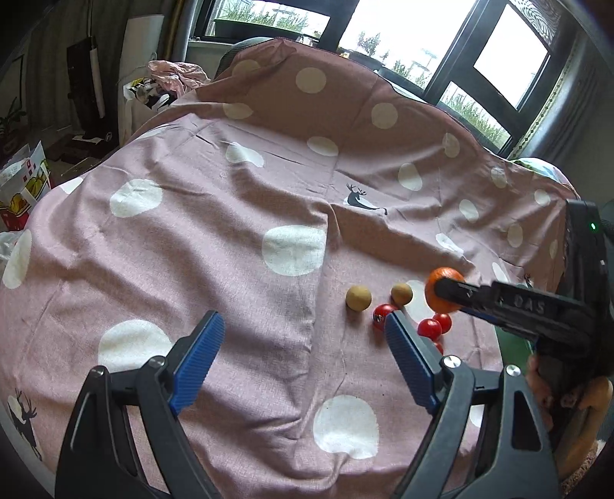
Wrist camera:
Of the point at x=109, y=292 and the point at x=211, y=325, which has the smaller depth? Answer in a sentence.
I'd say the point at x=211, y=325.
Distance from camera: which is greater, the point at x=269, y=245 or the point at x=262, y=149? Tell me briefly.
Farther: the point at x=262, y=149
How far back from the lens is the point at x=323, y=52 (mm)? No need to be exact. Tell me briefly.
Estimated at 412 mm.
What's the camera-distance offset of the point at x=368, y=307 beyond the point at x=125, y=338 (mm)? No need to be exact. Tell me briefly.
Around 113 mm, I think.
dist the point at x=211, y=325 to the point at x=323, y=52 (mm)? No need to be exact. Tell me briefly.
roughly 604 mm
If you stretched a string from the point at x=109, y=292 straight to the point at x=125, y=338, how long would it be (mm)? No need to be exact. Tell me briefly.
Straight line: 46 mm.
